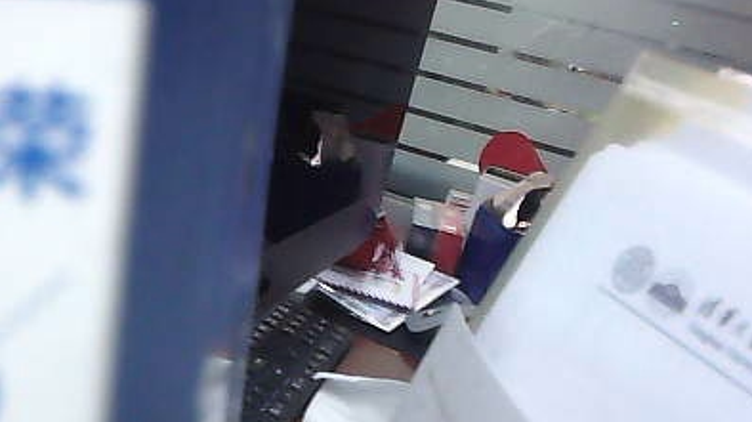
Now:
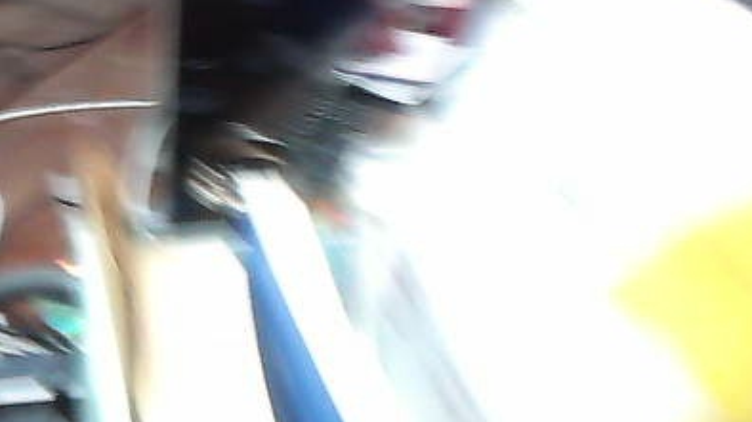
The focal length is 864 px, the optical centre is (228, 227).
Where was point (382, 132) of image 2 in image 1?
[352, 363]
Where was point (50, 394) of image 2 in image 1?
out of view
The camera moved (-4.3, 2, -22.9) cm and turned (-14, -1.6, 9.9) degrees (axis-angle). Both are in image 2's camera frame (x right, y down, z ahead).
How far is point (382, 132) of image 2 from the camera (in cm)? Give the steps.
Match in image 1: (352, 363)
Lens distortion: small
Corrected for the turn = (352, 363) rotated by (14, 1.6, -9.9) degrees = (379, 126)
Shift in y = 126 − 132 = -6 px, too small to triangulate
Depth by eye ≈ 100.3 cm
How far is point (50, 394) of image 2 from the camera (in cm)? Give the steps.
Match in image 1: out of view, so can't triangulate
Depth by eye ≈ 57.6 cm
